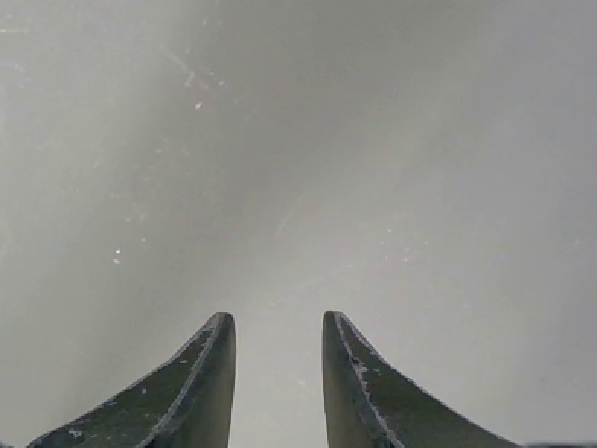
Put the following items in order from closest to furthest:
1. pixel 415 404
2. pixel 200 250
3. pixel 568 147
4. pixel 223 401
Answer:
pixel 415 404 < pixel 223 401 < pixel 568 147 < pixel 200 250

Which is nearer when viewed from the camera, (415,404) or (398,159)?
(415,404)

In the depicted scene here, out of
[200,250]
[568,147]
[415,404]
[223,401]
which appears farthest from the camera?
[200,250]

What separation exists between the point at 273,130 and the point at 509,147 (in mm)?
103

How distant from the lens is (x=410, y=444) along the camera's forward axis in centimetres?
7.3

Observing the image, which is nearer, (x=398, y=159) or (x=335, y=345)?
(x=335, y=345)

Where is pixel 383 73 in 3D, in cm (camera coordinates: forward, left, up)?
(25.6, -3.6, 6.3)

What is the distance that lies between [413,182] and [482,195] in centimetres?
3.1

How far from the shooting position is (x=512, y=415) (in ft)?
0.957

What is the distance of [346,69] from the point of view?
25.7cm

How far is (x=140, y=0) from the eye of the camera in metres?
0.259

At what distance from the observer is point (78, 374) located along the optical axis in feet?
1.038

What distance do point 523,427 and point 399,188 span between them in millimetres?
137

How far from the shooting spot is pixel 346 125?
0.263 meters

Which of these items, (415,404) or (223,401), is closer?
(415,404)

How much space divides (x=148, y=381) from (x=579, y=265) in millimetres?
228

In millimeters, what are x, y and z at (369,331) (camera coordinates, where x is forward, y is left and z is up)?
(289, -34, -52)

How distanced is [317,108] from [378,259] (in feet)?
0.244

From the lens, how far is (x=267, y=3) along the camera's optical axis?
25.3 cm

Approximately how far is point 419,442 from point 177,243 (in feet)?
0.749

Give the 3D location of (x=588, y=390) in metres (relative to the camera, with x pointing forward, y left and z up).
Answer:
(0.283, -0.139, -0.080)

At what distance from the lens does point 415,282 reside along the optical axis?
0.279m

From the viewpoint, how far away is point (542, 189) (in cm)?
26.1
